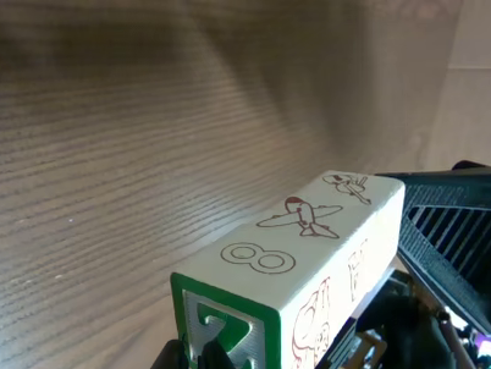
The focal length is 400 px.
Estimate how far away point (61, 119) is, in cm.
15.2
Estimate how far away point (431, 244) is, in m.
0.152
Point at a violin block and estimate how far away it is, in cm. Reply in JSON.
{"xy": [271, 287], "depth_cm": 9.3}
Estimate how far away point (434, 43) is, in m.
0.581
